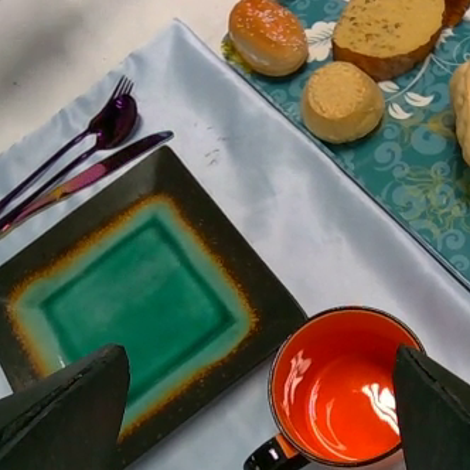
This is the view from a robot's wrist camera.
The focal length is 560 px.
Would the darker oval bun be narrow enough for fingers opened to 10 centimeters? yes
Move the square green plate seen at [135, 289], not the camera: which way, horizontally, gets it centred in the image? right
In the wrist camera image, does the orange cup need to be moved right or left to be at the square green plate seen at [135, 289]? left
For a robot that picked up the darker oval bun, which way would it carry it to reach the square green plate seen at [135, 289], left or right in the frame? left
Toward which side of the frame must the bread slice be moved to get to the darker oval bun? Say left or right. left
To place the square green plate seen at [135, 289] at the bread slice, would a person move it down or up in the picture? up
